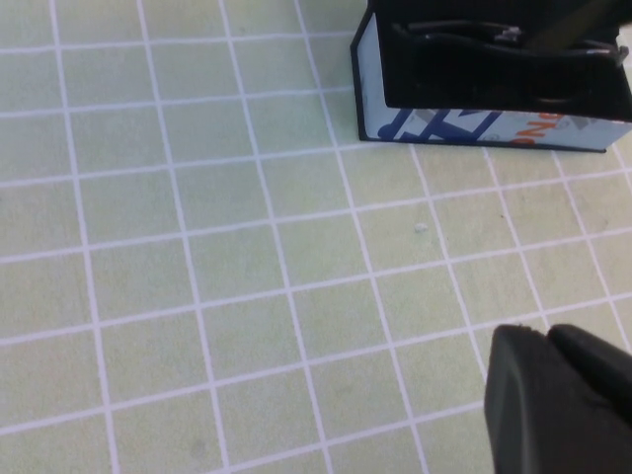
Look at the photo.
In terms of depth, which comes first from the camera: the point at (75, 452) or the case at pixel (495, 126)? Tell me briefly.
Looks like the point at (75, 452).
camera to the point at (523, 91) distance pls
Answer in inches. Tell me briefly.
Depth: 14 inches.
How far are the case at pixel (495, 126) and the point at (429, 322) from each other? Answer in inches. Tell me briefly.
Just about 5 inches.
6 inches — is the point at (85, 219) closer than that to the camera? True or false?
False
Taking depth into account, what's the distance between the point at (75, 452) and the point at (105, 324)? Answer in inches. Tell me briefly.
roughly 2 inches
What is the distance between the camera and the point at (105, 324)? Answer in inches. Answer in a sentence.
The point at (105, 324) sits about 11 inches away.
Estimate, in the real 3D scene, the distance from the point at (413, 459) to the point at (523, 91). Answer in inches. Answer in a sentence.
That's roughly 8 inches.
